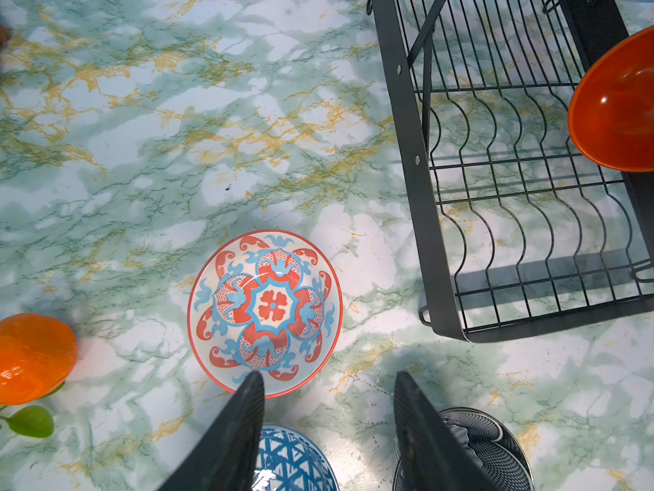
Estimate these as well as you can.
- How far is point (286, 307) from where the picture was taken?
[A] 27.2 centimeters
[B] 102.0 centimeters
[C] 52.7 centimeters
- A
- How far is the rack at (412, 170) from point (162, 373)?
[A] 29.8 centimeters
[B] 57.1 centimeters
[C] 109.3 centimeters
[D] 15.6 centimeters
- A
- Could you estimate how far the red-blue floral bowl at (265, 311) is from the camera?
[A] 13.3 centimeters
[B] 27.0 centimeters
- B
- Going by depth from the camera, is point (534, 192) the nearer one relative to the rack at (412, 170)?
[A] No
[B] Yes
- A
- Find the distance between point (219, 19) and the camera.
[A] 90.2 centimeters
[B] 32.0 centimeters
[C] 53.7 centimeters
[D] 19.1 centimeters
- B
